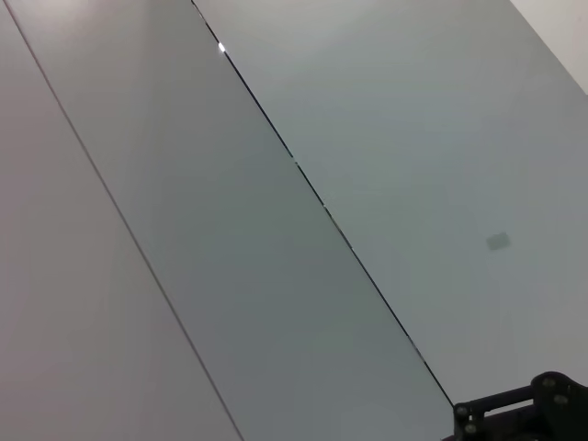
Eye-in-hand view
From where the picture was taken, the point at (23, 152) is about 56.8 cm away.
Between the point at (25, 276) and the point at (401, 132), the nearer to the camera turns out to be the point at (25, 276).
Along the camera's viewing axis, the point at (582, 206) is 76.3 cm out.
distance from the point at (582, 206) to the point at (226, 379) is roughly 52.9 cm
